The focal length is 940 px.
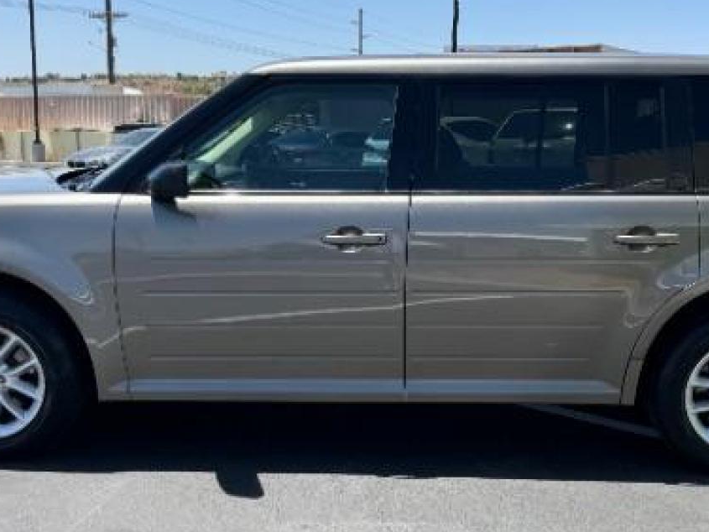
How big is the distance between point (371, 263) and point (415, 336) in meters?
0.39

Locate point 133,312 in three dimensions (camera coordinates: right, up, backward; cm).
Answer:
(-98, -21, -425)

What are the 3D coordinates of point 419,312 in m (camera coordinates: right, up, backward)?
(0.29, -0.21, -4.16)

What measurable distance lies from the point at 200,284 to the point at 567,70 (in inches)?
74.6

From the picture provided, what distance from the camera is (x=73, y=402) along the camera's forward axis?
14.4ft

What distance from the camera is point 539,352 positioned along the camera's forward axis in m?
4.21

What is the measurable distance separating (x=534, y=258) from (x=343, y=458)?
1349mm

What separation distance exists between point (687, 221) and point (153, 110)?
3922 centimetres

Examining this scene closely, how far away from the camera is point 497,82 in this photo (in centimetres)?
421

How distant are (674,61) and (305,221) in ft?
5.95

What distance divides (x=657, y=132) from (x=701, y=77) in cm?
32

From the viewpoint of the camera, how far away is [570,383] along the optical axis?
424 centimetres

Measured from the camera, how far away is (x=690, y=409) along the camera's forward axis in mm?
4233

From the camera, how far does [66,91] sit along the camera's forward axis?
53851 mm

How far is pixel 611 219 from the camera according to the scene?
13.4ft

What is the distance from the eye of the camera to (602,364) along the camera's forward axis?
421 centimetres

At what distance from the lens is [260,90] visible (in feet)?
14.1

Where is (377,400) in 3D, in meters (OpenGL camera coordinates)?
(0.11, -0.61, -4.26)
